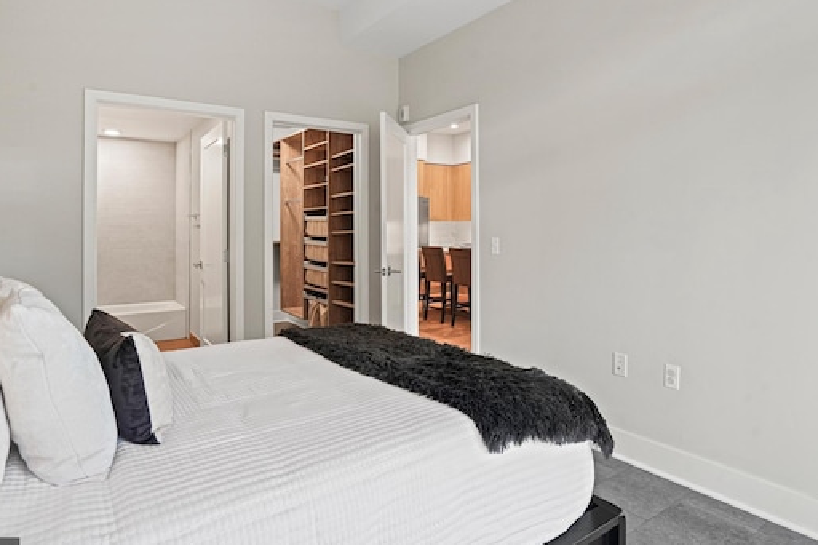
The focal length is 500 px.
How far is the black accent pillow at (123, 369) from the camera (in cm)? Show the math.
Endpoints: (101, 310), (148, 444)
True size ≈ 35.3 cm
Apparent size = √((148 - 101)² + (444 - 310)²) = 142 px
Depth = focal length × true size / apparent size = 500 × 35.3 / 142 = 124.3 cm
